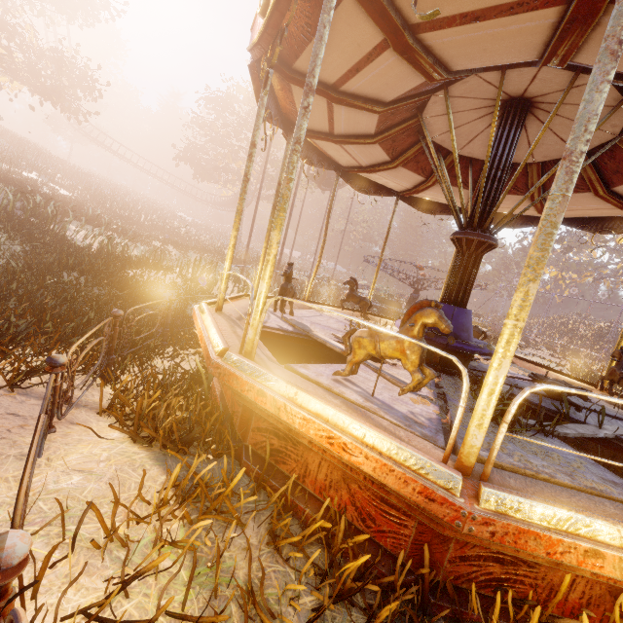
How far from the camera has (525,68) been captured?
367 centimetres

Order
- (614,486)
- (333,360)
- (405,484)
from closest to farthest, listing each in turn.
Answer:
(405,484)
(614,486)
(333,360)

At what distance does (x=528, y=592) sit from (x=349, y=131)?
6062 millimetres

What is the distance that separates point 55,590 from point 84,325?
505cm

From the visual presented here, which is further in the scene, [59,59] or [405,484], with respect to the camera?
[59,59]

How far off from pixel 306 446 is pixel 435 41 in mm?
3990

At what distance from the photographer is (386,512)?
7.42 ft

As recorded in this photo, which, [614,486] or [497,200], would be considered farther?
[497,200]

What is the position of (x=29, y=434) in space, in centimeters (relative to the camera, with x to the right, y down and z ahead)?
(-252, 110, 278)

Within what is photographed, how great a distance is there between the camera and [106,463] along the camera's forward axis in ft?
8.55

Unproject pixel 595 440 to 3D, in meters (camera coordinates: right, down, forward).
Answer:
(3.41, 1.55, 3.74)

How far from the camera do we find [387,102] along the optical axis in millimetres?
4379

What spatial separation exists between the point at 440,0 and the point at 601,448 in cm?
701

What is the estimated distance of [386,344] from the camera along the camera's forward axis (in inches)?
111

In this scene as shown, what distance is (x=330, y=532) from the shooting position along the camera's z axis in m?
2.45

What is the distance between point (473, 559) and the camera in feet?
6.80

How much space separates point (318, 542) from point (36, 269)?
8573 mm

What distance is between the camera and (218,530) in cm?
238

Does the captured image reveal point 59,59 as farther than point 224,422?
Yes

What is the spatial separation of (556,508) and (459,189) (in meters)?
4.34

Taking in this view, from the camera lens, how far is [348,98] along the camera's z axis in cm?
428

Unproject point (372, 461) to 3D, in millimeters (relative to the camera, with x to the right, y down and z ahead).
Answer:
(364, 900, 1863)

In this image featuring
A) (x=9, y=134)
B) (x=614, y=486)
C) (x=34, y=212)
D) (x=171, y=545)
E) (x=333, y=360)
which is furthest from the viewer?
(x=9, y=134)
